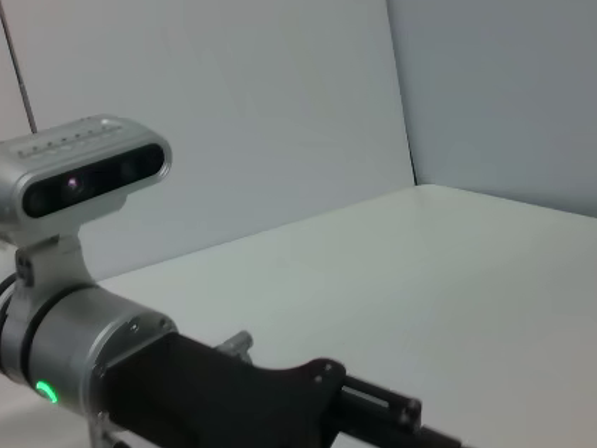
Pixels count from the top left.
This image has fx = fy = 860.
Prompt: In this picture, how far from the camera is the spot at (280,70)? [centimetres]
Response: 89.2

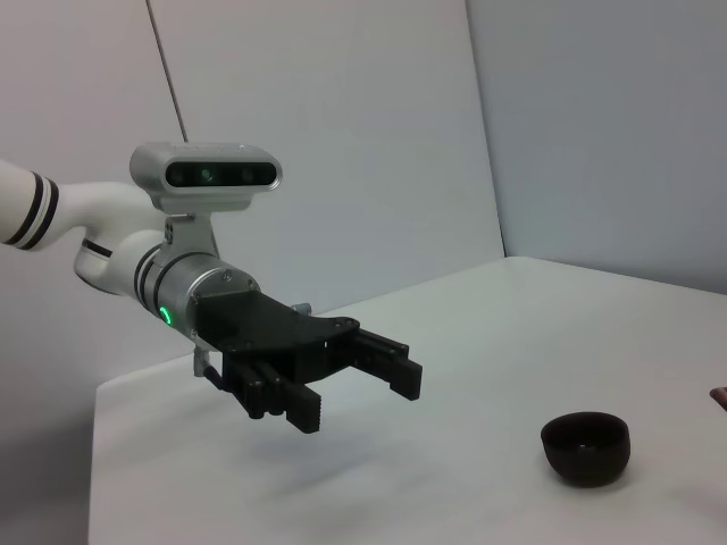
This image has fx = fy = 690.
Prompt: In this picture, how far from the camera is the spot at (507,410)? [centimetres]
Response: 52.3

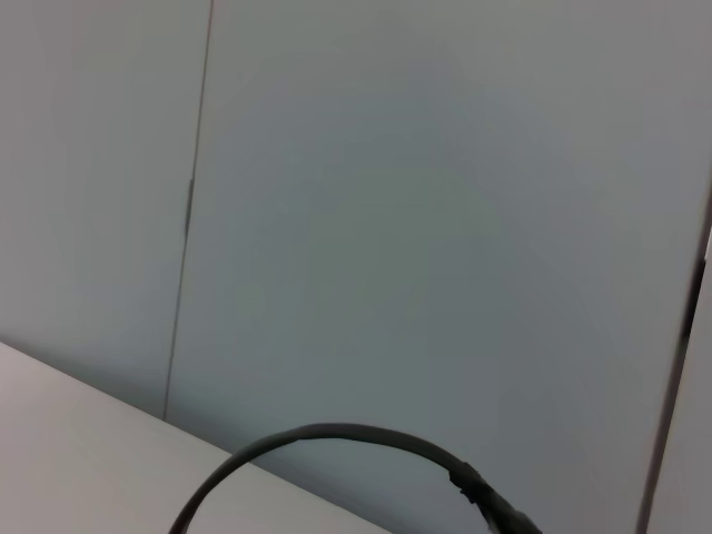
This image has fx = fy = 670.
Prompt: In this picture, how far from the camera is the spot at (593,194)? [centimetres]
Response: 39.0

